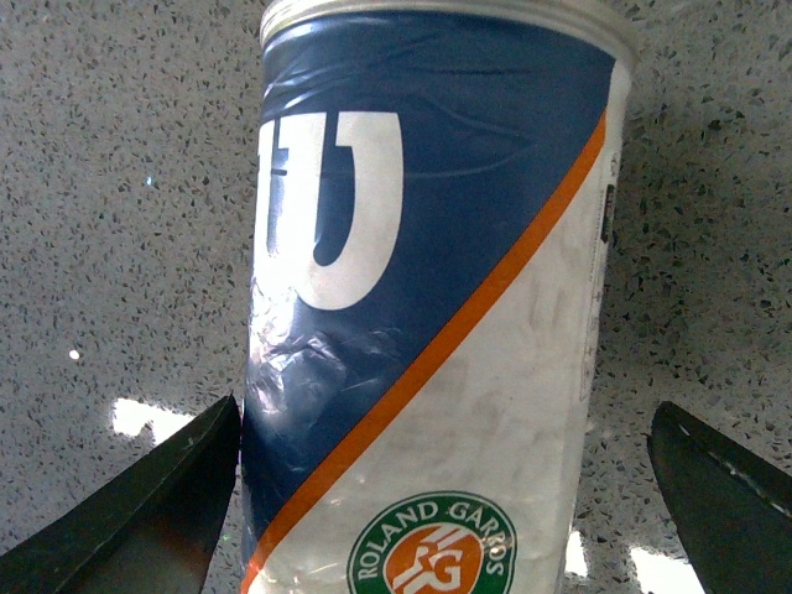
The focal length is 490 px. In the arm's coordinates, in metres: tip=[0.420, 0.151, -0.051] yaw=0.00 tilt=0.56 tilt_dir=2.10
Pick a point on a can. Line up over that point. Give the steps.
Can: at (433, 285)
Spot straight below the gripper: (435, 413)
Error right in the image ~ 0.005 m
Error up in the image ~ 0.027 m
Image right, in the arm's axes = (cos(yaw), sin(yaw)) = (cos(0.00), sin(0.00)) = (1.000, 0.000)
Image up, in the arm's axes = (-sin(yaw), cos(yaw)) = (0.000, 1.000)
Move = error right * image right + error up * image up = 0.005 * (1.000, 0.000) + 0.027 * (0.000, 1.000) = (0.005, 0.027) m
Target = tip + move = (0.420, 0.151) + (0.005, 0.027) = (0.425, 0.178) m
Distance to move = sqrt(0.005**2 + 0.027**2) = 0.027 m
Lined up to begin with (within 0.02 m)? 0.027 >= 0.02, so no
